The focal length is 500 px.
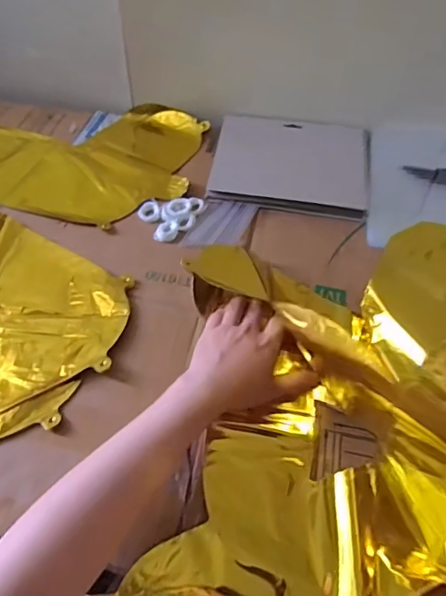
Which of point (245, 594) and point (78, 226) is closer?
point (245, 594)

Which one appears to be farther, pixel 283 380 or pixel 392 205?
pixel 392 205

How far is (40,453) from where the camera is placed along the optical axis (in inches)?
17.16

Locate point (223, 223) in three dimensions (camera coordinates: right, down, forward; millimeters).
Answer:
(0, -91, 606)

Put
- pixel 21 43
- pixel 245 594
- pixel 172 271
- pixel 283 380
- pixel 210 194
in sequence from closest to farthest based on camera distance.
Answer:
pixel 245 594 < pixel 283 380 < pixel 172 271 < pixel 210 194 < pixel 21 43

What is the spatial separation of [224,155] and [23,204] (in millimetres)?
268

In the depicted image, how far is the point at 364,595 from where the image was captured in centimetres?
39.2

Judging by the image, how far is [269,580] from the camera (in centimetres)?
39.6

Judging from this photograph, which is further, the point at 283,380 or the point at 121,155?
the point at 121,155

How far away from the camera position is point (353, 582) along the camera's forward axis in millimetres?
397

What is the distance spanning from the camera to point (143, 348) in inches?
19.49

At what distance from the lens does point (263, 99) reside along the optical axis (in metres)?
0.710

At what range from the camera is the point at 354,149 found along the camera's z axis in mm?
678

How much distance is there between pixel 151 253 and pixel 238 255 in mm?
105

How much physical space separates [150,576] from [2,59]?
1063 millimetres

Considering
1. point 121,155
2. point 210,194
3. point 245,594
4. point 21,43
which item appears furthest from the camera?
point 21,43

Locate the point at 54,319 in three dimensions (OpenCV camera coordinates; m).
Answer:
(-0.179, 0.022, 0.519)

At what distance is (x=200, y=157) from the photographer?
68.8cm

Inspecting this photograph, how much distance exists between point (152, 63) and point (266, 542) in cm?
62.3

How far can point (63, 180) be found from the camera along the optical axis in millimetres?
643

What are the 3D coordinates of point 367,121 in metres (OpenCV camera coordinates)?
(0.200, -0.245, 0.700)

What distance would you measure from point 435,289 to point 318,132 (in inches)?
11.61

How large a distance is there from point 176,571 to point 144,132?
0.573 m
